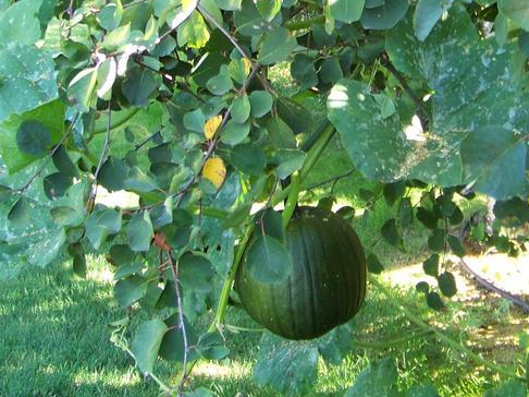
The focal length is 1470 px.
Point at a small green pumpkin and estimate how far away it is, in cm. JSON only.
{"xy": [309, 278], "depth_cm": 174.1}
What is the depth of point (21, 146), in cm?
130.6
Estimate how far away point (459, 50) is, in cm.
143.1
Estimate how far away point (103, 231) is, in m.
1.379
